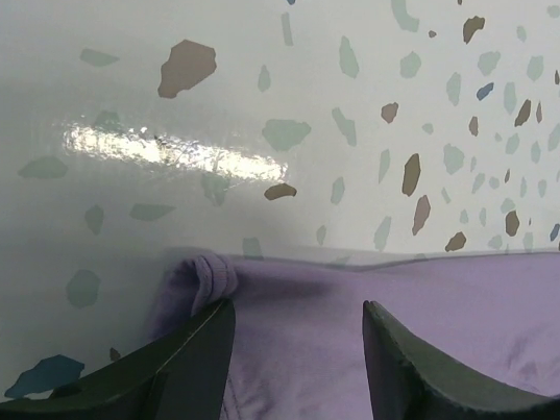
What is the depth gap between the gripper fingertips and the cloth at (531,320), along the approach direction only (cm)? About 8.0 cm.
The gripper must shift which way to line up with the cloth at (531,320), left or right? Right.
